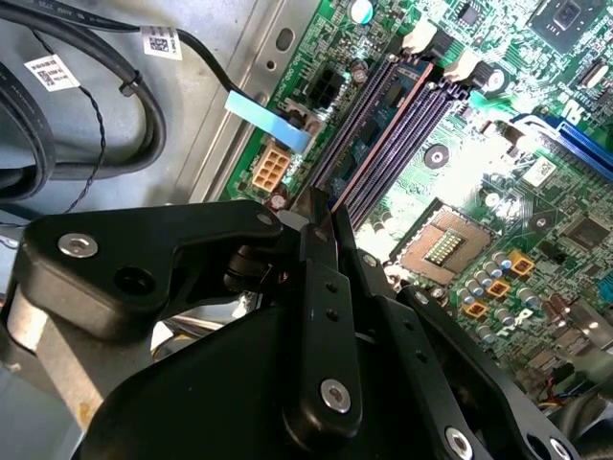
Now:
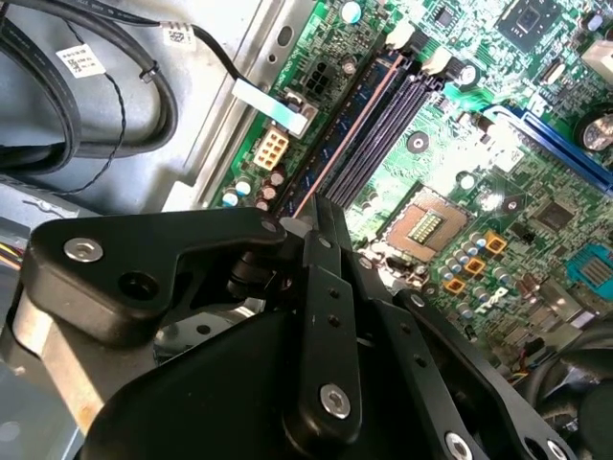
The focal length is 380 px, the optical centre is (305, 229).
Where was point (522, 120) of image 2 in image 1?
[557, 130]
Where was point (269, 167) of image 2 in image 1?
[269, 188]
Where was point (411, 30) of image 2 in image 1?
[432, 30]
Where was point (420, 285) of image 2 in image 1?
hidden
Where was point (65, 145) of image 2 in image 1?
[36, 168]
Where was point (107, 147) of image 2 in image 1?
[87, 168]
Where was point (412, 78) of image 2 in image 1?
[431, 85]
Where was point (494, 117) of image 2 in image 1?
[525, 128]
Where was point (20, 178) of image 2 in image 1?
out of view
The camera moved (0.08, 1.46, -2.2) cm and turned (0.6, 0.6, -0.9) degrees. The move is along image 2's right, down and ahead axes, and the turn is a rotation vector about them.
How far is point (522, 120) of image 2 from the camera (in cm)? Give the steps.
In image 1: (557, 130)
Lens distortion: small
With the camera's turn undone = (557, 130) rotated by (-0.6, -0.6, 0.9) degrees = (552, 139)
Shift in x = 552 - 522 = 30 px
Pixels from centre = 552 - 305 = 247 px
Depth = (focal length * move right - pixels from centre * move ahead) / shift = (380 * 0.08 - 247 * (-2.2)) / 30 = (30.4 - (-543.4)) / 30 = 573.8 / 30 = 19.1 cm
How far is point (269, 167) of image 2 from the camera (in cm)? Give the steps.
In image 1: (269, 188)
Lens distortion: small
With the camera's turn undone = (269, 188) rotated by (-0.6, -0.6, 0.9) degrees = (266, 191)
Shift in y = 191 - 167 = 24 px
Pixels from centre = 191 - 229 = -38 px
Depth = (focal length * move down - pixels from centre * move ahead) / shift = (380 * 1.46 - (-38) * (-2.2)) / 24 = (554.8 - 83.6) / 24 = 471.2 / 24 = 19.6 cm
